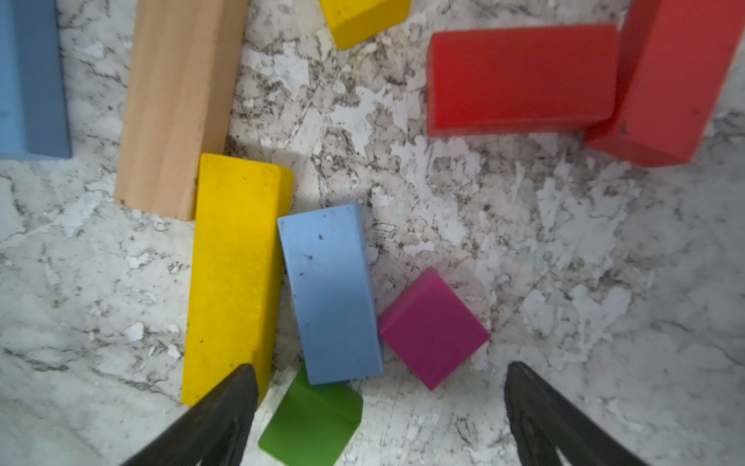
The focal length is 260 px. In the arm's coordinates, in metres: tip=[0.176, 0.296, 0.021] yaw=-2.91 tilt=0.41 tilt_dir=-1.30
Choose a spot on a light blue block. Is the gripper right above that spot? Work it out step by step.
Light blue block: pixel (322, 237)
Where the gripper would land: (375, 375)
Error right in the picture ≈ -0.019 m
Error up in the picture ≈ 0.049 m
Picture right, in the arm's axes = (cos(yaw), sin(yaw)) = (cos(-2.91), sin(-2.91)) = (-0.973, -0.230)
Picture up, in the arm's axes = (-sin(yaw), cos(yaw)) = (0.230, -0.973)
Move = error right × picture right + error up × picture up = -0.019 × (-0.973, -0.230) + 0.049 × (0.230, -0.973) = (0.030, -0.043) m
Target = tip + move = (0.176, 0.296) + (0.030, -0.043) = (0.206, 0.253) m
Length of the move = √(0.030² + (-0.043)²) = 0.052 m
Lined up (within 0.02 m)? 0.052 ≥ 0.02, so no
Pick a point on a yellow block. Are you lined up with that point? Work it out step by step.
Yellow block: pixel (244, 191)
Where the gripper would land: (375, 375)
Error right in the picture ≈ -0.048 m
Error up in the picture ≈ 0.064 m
Picture right, in the arm's axes = (cos(yaw), sin(yaw)) = (cos(-2.91), sin(-2.91)) = (-0.973, -0.230)
Picture up, in the arm's axes = (-sin(yaw), cos(yaw)) = (0.230, -0.973)
Move = error right × picture right + error up × picture up = -0.048 × (-0.973, -0.230) + 0.064 × (0.230, -0.973) = (0.061, -0.051) m
Target = tip + move = (0.176, 0.296) + (0.061, -0.051) = (0.237, 0.245) m
Length of the move = √(0.061² + (-0.051)²) = 0.080 m
Lined up (within 0.02 m)? 0.080 ≥ 0.02, so no
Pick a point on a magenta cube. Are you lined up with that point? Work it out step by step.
Magenta cube: pixel (430, 329)
Where the gripper would land: (375, 375)
Error right in the picture ≈ 0.020 m
Error up in the picture ≈ 0.018 m
Picture right, in the arm's axes = (cos(yaw), sin(yaw)) = (cos(-2.91), sin(-2.91)) = (-0.973, -0.230)
Picture up, in the arm's axes = (-sin(yaw), cos(yaw)) = (0.230, -0.973)
Move = error right × picture right + error up × picture up = 0.020 × (-0.973, -0.230) + 0.018 × (0.230, -0.973) = (-0.015, -0.022) m
Target = tip + move = (0.176, 0.296) + (-0.015, -0.022) = (0.161, 0.274) m
Length of the move = √((-0.015)² + (-0.022)²) = 0.027 m
Lined up (within 0.02 m)? 0.027 ≥ 0.02, so no
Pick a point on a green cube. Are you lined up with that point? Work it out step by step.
Green cube: pixel (314, 423)
Where the gripper would land: (375, 375)
Error right in the picture ≈ -0.024 m
Error up in the picture ≈ -0.018 m
Picture right, in the arm's axes = (cos(yaw), sin(yaw)) = (cos(-2.91), sin(-2.91)) = (-0.973, -0.230)
Picture up, in the arm's axes = (-sin(yaw), cos(yaw)) = (0.230, -0.973)
Move = error right × picture right + error up × picture up = -0.024 × (-0.973, -0.230) + (-0.018) × (0.230, -0.973) = (0.019, 0.023) m
Target = tip + move = (0.176, 0.296) + (0.019, 0.023) = (0.195, 0.319) m
Length of the move = √(0.019² + 0.023²) = 0.030 m
Lined up (within 0.02 m)? 0.030 ≥ 0.02, so no
